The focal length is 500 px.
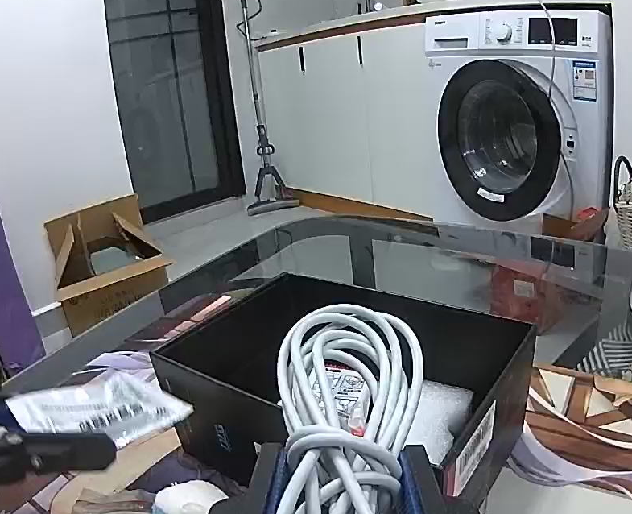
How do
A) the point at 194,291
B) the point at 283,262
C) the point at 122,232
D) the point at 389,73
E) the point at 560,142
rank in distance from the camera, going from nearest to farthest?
the point at 194,291 < the point at 283,262 < the point at 560,142 < the point at 122,232 < the point at 389,73

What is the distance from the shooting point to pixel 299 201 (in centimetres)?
255.8

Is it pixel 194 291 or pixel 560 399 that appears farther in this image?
pixel 194 291

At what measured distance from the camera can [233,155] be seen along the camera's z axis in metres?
2.55

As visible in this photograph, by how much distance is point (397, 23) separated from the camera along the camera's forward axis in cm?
166.3

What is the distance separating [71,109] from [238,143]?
3.856ft

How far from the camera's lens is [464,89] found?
1.39 meters

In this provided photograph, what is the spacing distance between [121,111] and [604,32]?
200.7cm

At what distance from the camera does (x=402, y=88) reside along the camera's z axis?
1.75 m

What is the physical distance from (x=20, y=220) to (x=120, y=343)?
1.25 m

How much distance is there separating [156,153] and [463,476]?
7.860ft

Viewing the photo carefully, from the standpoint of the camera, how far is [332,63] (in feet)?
6.66

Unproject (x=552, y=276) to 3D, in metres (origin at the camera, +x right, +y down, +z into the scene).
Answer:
(0.249, 0.014, 0.481)

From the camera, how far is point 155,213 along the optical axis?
2.40m

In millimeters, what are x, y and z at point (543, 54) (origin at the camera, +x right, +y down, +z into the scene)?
(602, -578, 1173)

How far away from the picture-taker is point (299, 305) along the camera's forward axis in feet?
1.12

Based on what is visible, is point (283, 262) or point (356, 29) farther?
point (356, 29)

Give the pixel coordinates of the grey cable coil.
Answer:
(360,427)
